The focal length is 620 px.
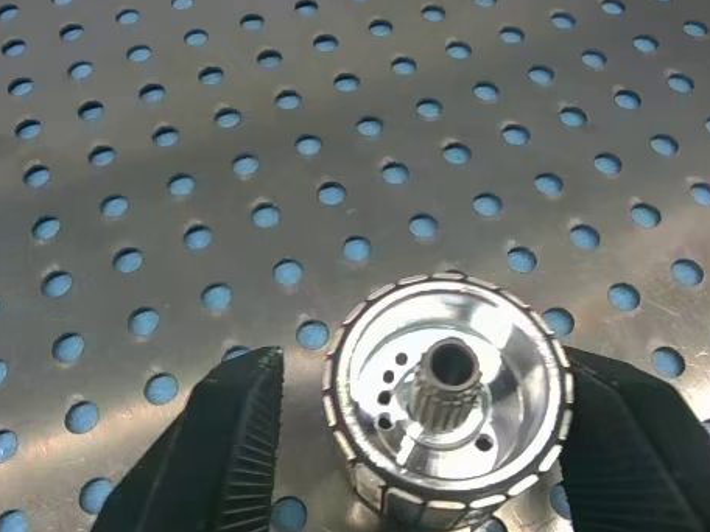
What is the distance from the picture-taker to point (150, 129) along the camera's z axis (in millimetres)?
166

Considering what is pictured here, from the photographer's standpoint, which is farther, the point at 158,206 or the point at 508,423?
the point at 158,206

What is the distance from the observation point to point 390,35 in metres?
0.184

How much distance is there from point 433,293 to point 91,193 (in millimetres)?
98

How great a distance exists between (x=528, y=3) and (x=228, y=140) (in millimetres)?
102

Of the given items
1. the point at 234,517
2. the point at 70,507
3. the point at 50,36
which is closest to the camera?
the point at 234,517

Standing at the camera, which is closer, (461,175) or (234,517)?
(234,517)

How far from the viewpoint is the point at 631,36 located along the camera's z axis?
0.187 m

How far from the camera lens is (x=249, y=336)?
0.135 metres

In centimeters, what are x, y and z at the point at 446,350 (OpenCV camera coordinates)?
(1.4, 1.3, 9.4)

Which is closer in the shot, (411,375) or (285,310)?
(411,375)

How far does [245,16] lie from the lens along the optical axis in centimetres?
18.9

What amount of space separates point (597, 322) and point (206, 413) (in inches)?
3.59

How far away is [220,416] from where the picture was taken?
0.276 ft

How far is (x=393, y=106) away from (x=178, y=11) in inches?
2.96

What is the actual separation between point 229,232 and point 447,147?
61 millimetres

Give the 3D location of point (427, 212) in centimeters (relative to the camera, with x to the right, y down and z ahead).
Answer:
(1.8, -1.3, 15.2)

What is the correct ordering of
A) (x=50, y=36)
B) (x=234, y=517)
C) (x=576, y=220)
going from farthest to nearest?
(x=50, y=36) > (x=576, y=220) > (x=234, y=517)

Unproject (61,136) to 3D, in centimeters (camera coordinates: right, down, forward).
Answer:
(-7.9, -3.5, 16.5)

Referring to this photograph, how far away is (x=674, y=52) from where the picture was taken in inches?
7.25

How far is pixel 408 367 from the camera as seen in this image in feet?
0.322

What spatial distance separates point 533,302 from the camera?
0.140m
